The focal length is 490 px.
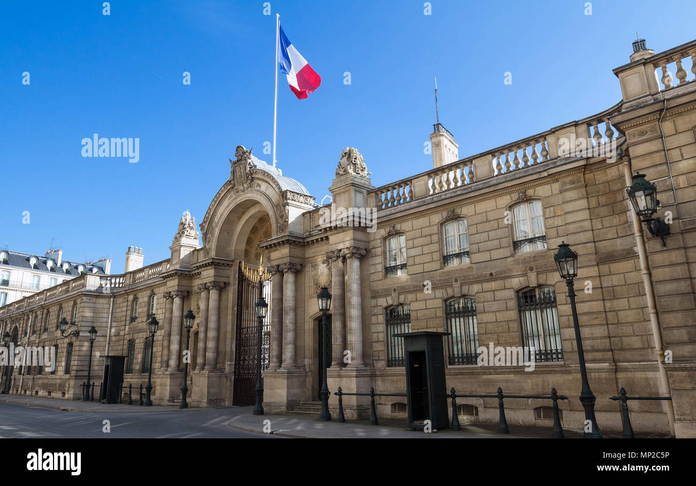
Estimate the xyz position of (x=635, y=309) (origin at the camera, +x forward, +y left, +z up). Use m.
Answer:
(12.80, -7.57, -1.75)

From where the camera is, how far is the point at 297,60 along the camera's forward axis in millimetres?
25562

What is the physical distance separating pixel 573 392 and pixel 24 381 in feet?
150

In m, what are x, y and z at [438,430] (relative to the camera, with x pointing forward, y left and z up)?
(13.20, -2.46, -5.08)

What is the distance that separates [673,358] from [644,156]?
15.7 feet

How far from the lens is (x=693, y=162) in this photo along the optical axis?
11078mm

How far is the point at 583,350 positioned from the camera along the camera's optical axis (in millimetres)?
13555

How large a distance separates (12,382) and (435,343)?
4750 cm

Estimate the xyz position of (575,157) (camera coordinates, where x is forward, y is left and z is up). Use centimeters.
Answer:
(1435, -670, 253)

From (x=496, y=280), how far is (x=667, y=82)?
7.10m

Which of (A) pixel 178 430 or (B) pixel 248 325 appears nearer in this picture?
(A) pixel 178 430

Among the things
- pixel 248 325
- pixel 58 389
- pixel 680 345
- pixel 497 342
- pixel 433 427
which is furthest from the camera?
pixel 58 389

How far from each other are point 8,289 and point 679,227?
7344cm

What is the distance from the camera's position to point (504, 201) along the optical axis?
52.5 feet

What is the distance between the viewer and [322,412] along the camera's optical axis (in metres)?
17.1

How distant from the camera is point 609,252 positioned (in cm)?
1353

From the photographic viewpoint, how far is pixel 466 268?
1666 centimetres

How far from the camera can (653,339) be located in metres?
12.3

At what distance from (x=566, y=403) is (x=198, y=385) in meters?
18.6

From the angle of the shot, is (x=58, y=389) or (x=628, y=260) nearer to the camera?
(x=628, y=260)

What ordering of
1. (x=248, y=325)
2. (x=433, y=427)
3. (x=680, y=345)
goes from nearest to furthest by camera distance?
(x=680, y=345) < (x=433, y=427) < (x=248, y=325)

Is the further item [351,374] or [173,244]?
[173,244]

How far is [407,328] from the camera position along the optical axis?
18.2 meters
